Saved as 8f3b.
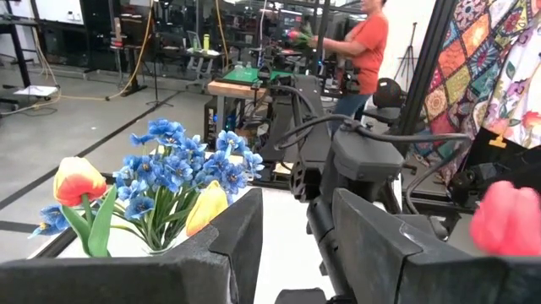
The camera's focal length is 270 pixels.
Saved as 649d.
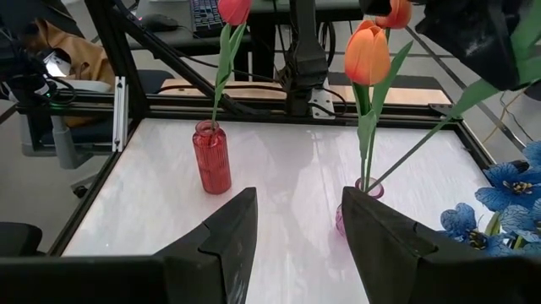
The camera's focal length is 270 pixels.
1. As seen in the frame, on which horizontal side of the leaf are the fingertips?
left
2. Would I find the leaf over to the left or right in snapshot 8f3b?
left
